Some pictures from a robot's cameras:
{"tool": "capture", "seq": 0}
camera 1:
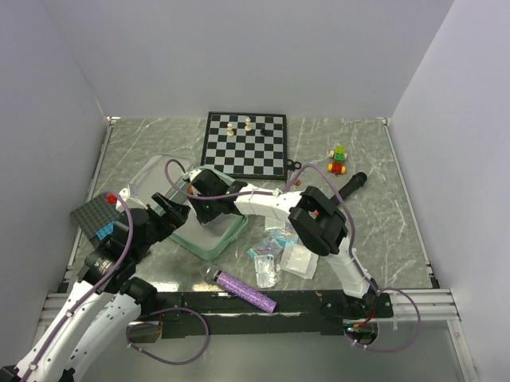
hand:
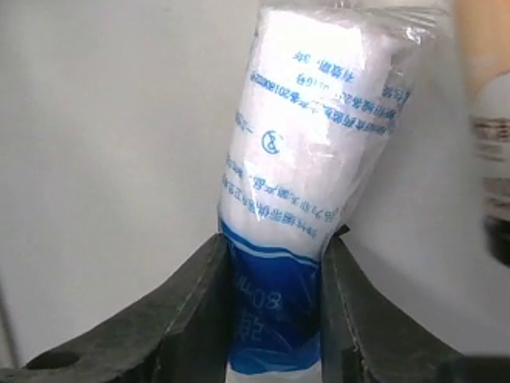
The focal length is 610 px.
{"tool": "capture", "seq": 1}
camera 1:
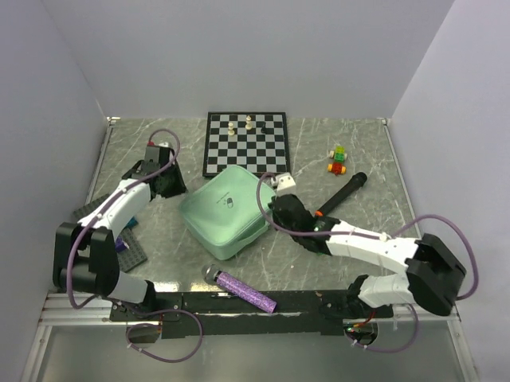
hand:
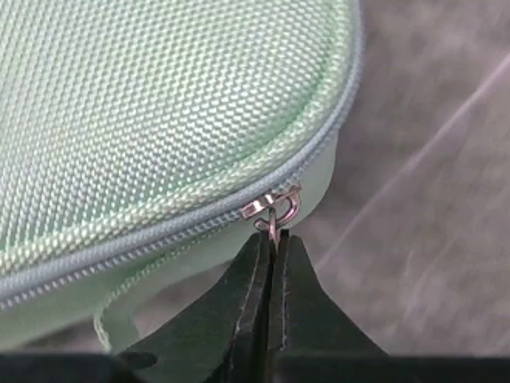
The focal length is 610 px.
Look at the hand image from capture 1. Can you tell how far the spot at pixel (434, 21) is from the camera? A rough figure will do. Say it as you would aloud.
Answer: Twenty-five centimetres.
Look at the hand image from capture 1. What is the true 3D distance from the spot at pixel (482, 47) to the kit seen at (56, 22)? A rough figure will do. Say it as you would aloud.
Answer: Seventeen centimetres.
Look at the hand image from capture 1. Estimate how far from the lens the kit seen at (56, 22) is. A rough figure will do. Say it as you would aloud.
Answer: Fifteen centimetres.
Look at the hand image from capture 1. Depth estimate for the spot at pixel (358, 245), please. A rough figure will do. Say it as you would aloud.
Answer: Twenty-four centimetres.
